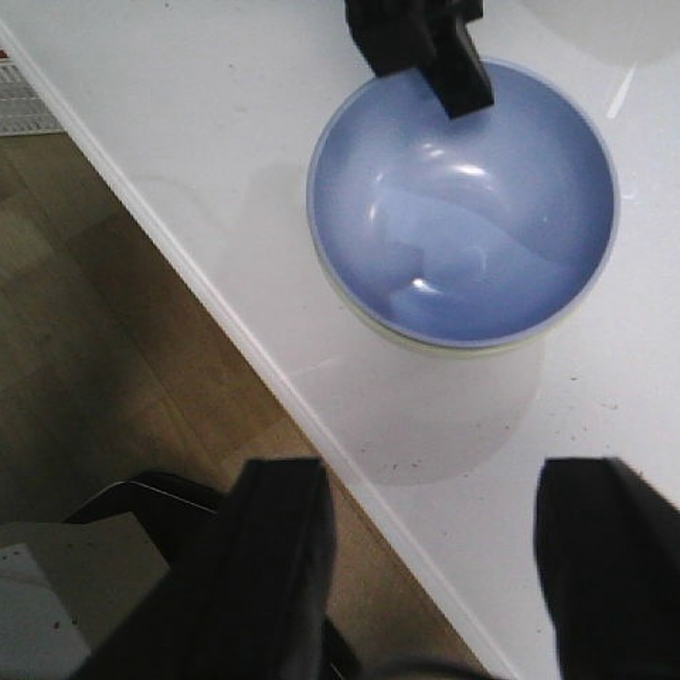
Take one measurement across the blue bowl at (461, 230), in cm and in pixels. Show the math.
Real span ≈ 13.7 cm
Opposite edges: (310, 224), (613, 191)
Span in pixels = √((613 - 310)² + (224 - 191)²) = 305 px
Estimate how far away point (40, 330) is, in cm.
129.5
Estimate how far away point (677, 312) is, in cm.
37.8
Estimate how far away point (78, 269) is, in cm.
134.8
